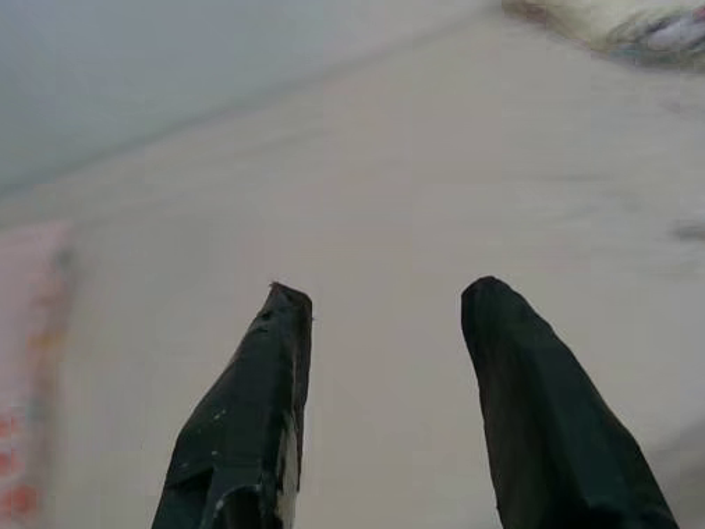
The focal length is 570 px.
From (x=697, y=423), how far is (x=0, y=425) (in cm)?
60.3

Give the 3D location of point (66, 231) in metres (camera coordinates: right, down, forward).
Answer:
(-0.393, -0.045, 0.763)

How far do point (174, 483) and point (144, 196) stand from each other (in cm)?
87.6

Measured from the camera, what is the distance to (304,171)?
854 millimetres

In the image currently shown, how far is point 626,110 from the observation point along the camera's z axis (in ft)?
2.727

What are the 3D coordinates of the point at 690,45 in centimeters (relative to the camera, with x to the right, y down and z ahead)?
(49.5, -32.2, 84.5)

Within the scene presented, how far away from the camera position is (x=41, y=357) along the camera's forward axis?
23.37 inches

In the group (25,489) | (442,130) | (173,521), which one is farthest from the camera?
(442,130)

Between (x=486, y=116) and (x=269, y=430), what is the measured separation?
0.876 m

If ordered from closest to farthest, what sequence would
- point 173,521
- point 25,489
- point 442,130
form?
point 173,521 → point 25,489 → point 442,130

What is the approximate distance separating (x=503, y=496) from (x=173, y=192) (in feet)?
2.805

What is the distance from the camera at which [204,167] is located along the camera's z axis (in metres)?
0.907

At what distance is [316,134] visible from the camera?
925 millimetres

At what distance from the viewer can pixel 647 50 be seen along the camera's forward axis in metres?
0.884

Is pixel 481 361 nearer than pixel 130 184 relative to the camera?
Yes

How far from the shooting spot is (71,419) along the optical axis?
0.587 meters

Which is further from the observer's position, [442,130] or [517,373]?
[442,130]

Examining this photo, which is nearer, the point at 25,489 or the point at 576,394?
the point at 576,394

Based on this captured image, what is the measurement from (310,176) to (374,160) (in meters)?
0.097

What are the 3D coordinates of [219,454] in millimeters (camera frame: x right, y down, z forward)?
(-15, 21, 64)

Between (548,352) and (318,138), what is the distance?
86.4 cm

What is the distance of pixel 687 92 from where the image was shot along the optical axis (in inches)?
32.70

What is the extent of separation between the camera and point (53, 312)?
681mm
